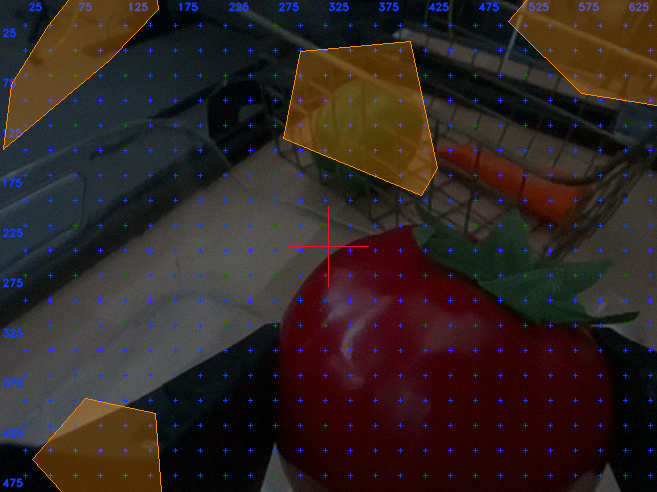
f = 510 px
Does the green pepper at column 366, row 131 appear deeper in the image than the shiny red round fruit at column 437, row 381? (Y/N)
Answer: Y.
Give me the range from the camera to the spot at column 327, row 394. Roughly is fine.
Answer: 83 mm.
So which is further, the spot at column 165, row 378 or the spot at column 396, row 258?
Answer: The spot at column 165, row 378.
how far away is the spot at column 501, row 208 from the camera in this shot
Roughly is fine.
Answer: 406 mm.
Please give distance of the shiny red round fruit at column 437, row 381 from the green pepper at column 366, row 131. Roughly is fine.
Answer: 314 mm.
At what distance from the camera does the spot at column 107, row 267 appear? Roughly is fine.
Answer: 339 mm.
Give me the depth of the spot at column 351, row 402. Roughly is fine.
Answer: 80 mm.
